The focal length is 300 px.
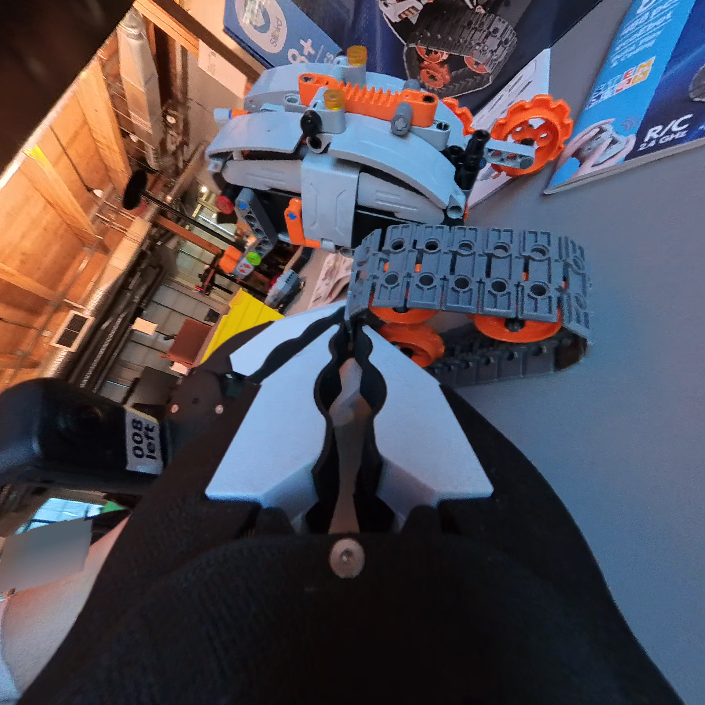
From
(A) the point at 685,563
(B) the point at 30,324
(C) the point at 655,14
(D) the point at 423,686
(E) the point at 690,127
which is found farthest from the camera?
(B) the point at 30,324

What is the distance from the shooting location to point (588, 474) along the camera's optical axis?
100mm

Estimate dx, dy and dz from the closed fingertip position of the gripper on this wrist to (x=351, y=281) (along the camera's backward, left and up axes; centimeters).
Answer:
(2.4, -0.1, 1.8)

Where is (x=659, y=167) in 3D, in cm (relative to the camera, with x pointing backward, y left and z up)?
(-12.1, -12.6, 7.6)

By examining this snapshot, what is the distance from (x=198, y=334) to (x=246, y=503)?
3.078m

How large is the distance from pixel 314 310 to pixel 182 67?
6.615 m

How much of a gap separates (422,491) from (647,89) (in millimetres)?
204

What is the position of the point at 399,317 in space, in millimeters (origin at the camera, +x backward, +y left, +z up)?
(-127, -20, 15)

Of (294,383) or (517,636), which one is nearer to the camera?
(517,636)

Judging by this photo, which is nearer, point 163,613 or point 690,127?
point 163,613

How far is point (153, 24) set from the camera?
3763 mm

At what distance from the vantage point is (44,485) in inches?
5.06

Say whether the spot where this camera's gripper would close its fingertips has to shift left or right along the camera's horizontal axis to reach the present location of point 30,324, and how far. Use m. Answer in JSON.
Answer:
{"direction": "left", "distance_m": 5.330}

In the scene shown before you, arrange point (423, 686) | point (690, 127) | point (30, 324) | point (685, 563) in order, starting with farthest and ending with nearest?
point (30, 324), point (690, 127), point (685, 563), point (423, 686)

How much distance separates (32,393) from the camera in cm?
12.5

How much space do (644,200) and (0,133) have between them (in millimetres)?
3530

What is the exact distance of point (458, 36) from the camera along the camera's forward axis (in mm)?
227

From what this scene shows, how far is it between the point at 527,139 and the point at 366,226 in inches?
4.54

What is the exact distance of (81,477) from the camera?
0.135 meters

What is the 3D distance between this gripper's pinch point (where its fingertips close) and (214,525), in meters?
0.109

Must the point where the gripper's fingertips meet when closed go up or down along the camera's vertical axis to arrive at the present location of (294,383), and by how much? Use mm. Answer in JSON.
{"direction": "down", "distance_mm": 23}

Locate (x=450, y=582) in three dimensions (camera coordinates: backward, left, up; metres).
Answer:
(-0.047, -0.016, -0.037)

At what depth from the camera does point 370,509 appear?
0.175m

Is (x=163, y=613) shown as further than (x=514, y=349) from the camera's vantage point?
No

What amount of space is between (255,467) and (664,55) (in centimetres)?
24.0

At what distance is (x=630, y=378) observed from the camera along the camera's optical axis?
0.101 metres

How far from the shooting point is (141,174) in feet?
8.997
